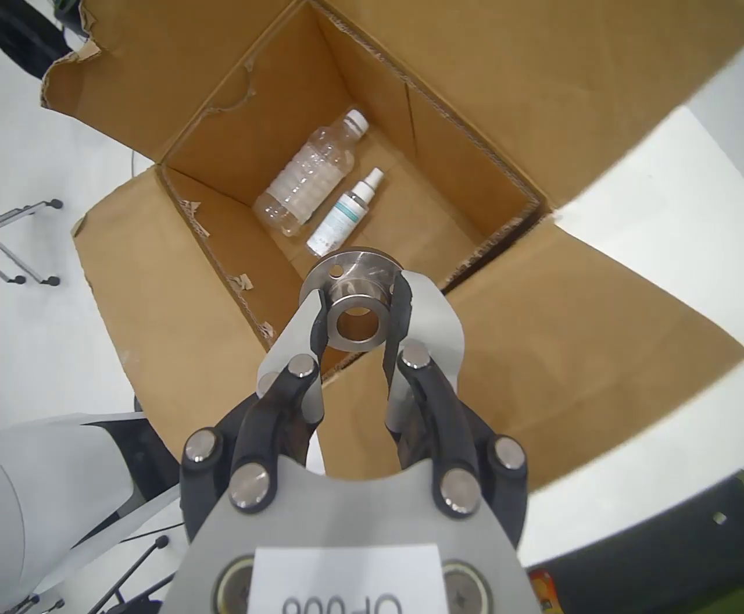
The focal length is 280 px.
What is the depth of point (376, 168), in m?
0.356
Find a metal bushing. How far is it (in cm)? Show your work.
Location: (355, 280)
Endpoints: (335, 348), (358, 248)
Span in the image = sqrt((358 - 335)^2 + (348 - 248)^2) = 103 px
Actual span ≈ 4.8 cm
Depth = focal length * actual span / span in the image = 280 * 4.8 / 103 = 13.0 cm
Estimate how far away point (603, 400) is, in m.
0.115
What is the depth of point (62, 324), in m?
1.439
